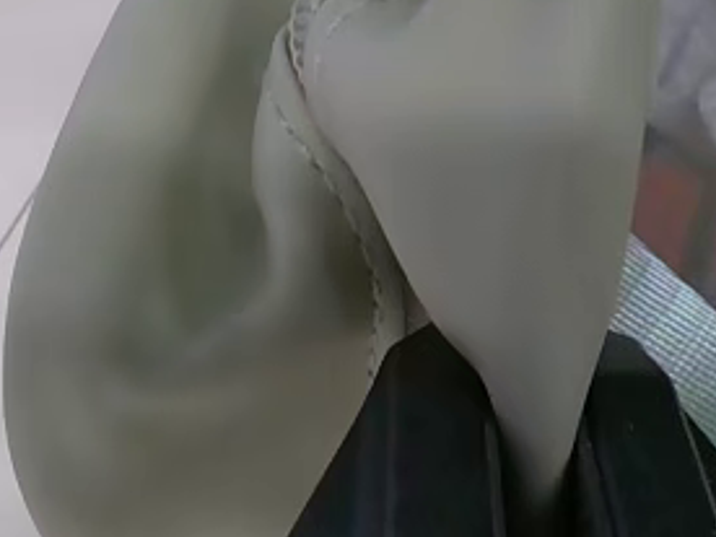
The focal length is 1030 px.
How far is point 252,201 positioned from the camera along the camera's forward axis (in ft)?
0.326

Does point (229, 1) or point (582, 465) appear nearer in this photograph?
point (582, 465)

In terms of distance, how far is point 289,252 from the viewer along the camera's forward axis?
3.82 inches

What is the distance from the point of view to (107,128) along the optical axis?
10.1cm

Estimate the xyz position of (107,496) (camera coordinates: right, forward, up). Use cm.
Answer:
(-2.5, 10.5, -2.3)

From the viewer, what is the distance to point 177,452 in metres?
0.105

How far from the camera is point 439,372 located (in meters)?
0.075

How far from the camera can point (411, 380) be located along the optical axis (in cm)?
7.4

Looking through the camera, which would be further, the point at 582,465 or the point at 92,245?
the point at 92,245

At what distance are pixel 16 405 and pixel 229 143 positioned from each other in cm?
3.4

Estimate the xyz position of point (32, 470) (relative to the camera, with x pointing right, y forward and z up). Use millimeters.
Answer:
(-33, 106, -21)

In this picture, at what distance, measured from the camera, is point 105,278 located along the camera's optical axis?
0.326 ft

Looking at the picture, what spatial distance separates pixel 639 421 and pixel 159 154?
0.175ft

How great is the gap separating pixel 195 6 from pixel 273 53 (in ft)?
0.045

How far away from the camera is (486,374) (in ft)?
0.243

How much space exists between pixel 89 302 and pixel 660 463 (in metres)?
0.057

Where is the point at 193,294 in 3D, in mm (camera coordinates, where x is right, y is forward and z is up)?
(-16, 101, -3)

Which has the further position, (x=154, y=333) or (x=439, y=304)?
(x=154, y=333)

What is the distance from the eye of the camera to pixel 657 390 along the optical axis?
71mm

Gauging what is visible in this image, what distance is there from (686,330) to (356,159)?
3.8 cm
